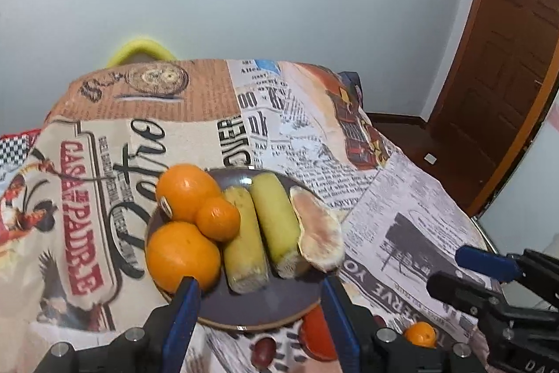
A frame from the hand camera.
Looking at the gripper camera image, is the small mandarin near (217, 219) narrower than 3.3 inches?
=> Yes
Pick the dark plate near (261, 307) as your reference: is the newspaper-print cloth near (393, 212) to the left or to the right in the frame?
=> Right
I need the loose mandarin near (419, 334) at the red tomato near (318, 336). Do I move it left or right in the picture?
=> Left
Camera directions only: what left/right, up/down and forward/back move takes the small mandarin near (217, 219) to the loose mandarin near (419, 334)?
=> 7.2 inches to the right, 4.2 inches down, 0.4 inches back
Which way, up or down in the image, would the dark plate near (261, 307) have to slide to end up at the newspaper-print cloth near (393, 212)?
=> Up
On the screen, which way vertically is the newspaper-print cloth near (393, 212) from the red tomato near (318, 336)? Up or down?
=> Up
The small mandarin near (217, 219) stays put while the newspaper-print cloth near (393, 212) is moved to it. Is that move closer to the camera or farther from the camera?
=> Closer
